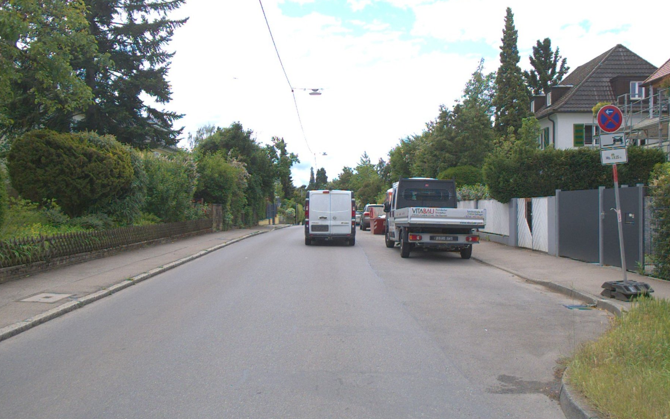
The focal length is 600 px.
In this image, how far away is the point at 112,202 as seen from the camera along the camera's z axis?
17948mm

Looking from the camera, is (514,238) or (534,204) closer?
(534,204)

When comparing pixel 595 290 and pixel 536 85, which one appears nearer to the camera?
pixel 595 290

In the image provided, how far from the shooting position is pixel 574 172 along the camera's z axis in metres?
19.7

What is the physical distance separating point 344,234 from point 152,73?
13.0 m

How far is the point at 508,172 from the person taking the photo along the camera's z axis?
19.8 metres

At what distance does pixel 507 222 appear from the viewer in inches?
820

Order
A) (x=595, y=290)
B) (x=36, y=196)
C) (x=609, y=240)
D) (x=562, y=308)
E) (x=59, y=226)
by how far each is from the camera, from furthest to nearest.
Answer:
(x=36, y=196) → (x=59, y=226) → (x=609, y=240) → (x=595, y=290) → (x=562, y=308)

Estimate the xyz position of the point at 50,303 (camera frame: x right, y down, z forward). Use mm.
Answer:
(-4084, 1288, 8638)

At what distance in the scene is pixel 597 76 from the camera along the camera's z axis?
37695mm

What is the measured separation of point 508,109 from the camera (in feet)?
122

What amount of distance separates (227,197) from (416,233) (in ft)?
59.9

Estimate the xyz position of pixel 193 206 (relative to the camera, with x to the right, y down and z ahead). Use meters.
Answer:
(-6.37, -0.13, 26.91)

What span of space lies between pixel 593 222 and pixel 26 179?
1476cm

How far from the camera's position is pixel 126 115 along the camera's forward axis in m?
25.6

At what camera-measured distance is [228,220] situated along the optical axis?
3323cm

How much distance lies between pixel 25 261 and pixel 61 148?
627 centimetres

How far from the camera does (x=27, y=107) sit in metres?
28.3

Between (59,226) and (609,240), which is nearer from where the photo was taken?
(609,240)

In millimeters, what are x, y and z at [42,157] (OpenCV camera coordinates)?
(-8309, -1408, 17015)

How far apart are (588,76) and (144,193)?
30134 mm

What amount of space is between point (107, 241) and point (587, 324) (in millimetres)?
12175

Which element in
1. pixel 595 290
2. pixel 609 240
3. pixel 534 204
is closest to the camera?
pixel 595 290
